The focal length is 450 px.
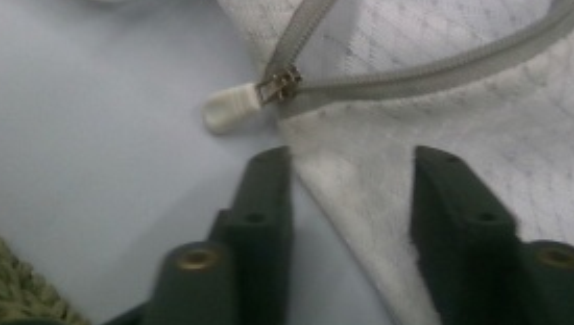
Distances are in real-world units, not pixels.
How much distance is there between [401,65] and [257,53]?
0.124ft

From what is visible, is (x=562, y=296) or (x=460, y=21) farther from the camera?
(x=460, y=21)

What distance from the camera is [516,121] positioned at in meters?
0.109

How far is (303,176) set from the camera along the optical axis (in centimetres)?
9.8

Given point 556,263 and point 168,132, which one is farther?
point 168,132

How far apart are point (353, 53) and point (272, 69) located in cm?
2.4

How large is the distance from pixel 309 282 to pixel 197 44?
7.6 cm

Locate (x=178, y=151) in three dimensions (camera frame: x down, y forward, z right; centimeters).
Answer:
(-0.3, 11.7, -2.8)

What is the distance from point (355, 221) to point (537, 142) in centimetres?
5.0

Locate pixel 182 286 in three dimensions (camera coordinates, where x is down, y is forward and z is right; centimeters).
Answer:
(1.7, 6.2, -1.4)

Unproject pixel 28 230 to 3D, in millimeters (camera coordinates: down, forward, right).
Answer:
(16, 107, -60)

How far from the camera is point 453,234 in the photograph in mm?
70

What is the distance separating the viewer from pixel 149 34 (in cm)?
13.2

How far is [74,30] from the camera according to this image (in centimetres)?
13.1

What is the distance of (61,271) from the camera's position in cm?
10.3

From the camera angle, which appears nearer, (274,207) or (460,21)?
(274,207)

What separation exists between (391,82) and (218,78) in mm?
49

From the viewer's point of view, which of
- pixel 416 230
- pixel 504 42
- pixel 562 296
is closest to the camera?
pixel 562 296

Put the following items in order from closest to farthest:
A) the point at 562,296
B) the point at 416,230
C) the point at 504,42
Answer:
1. the point at 562,296
2. the point at 416,230
3. the point at 504,42

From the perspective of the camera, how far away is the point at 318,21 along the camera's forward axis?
0.353ft

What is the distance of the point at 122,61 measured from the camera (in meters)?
0.127

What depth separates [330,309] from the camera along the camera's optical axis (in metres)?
0.101

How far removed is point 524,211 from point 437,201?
3.2cm
